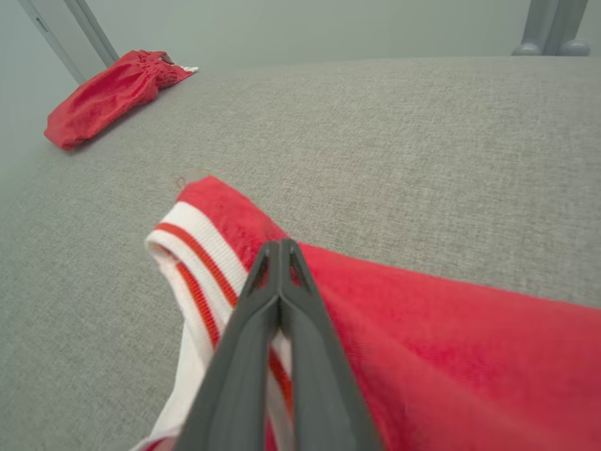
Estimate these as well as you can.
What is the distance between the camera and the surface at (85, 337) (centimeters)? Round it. Roughly 15 centimeters.
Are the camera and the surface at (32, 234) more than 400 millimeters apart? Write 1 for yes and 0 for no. 0
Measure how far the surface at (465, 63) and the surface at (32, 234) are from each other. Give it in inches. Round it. Roughly 14 inches.
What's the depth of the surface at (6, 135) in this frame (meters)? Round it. Roughly 0.58 meters.
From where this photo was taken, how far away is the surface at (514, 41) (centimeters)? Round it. Roughly 47 centimeters.
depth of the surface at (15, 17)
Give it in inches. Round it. Roughly 22 inches.
